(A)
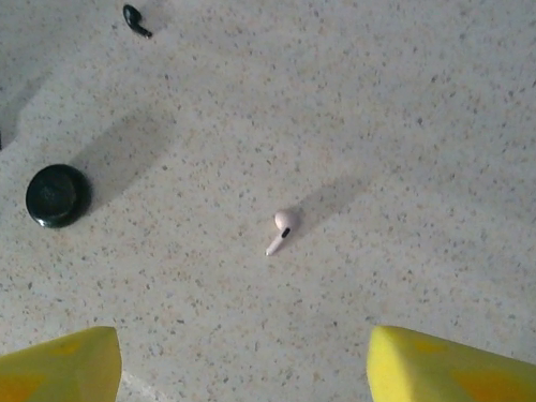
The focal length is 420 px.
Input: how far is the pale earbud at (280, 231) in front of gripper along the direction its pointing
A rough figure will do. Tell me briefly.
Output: 166 mm ahead.
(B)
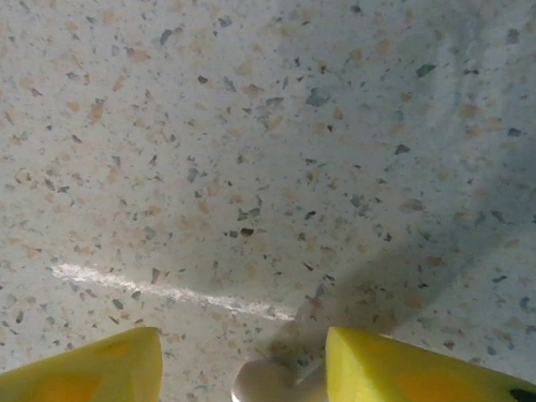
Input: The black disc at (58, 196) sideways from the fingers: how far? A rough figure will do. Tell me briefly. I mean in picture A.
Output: I'd say 134 mm to the left.
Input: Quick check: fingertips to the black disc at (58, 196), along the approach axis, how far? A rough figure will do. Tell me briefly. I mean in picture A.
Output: 207 mm in the pointing direction.
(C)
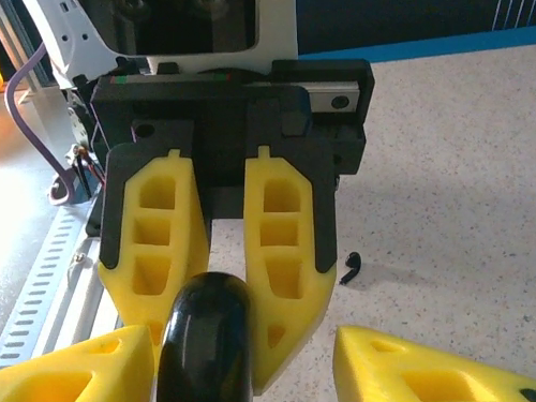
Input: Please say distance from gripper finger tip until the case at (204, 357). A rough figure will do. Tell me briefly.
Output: Around 12 mm, I'd say.
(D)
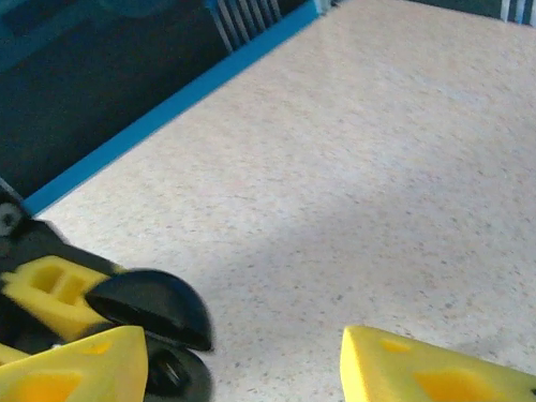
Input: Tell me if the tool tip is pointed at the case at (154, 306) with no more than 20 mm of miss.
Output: no
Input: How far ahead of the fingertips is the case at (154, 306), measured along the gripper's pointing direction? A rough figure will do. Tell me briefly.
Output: It's 30 mm.
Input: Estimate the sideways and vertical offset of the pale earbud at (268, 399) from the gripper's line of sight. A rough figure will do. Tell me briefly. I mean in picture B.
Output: Adjust 6 mm to the right and 13 mm down.
